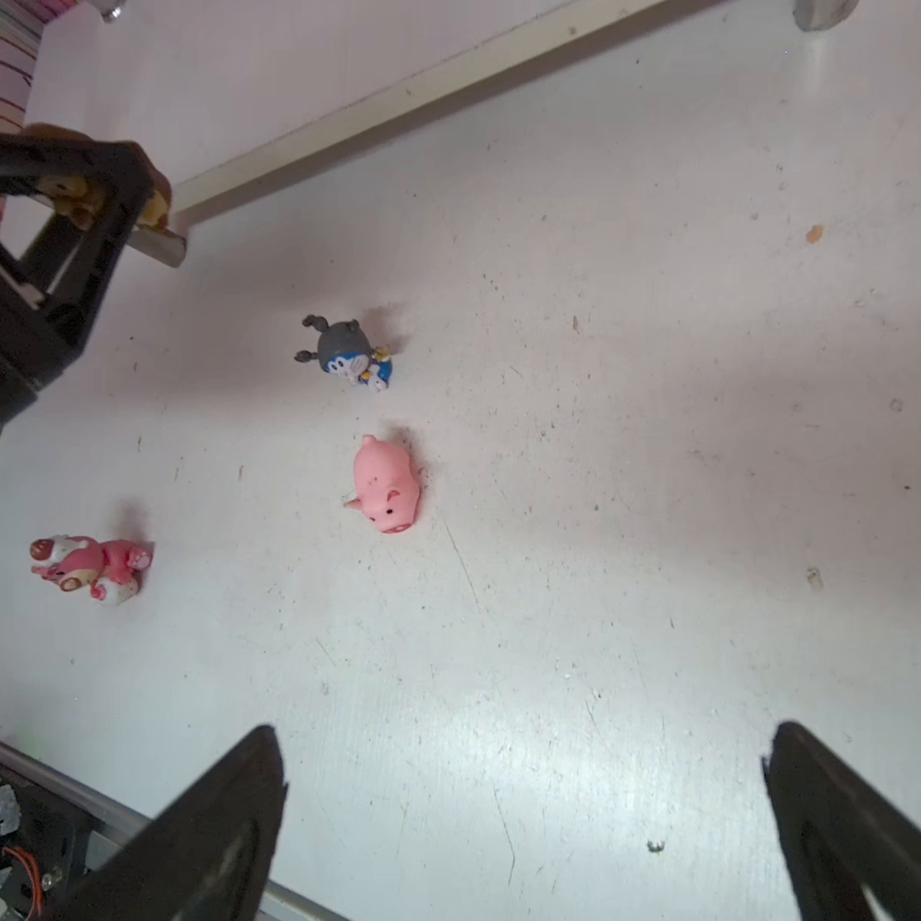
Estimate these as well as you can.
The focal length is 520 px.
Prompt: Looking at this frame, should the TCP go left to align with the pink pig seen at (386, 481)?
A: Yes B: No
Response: A

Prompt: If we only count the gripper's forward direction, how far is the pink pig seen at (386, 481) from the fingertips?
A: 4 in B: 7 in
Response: B

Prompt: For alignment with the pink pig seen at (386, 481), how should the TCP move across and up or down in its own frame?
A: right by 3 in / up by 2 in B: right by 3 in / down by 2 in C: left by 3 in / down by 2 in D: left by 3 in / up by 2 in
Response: C

